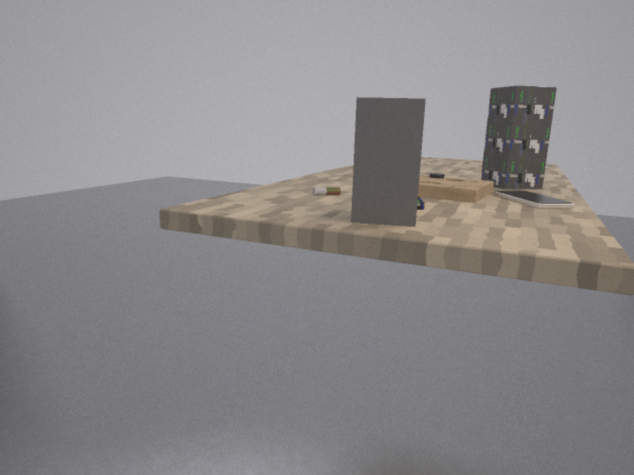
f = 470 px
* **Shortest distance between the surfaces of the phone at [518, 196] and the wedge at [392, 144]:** 226 millimetres
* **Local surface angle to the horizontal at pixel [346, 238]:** 89°
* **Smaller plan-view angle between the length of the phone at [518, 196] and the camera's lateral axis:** 80°
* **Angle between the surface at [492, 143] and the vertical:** 0°
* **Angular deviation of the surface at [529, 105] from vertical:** 0°
